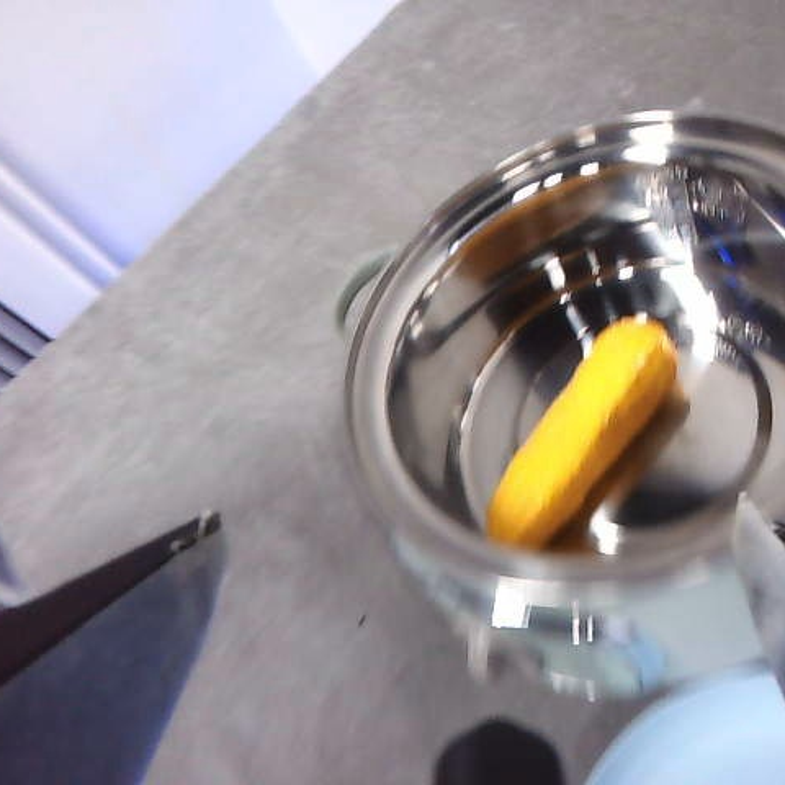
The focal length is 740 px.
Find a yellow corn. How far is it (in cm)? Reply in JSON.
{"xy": [587, 432], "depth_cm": 33.9}
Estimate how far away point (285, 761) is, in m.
0.401
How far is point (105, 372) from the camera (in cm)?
65.4
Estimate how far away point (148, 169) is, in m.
1.335
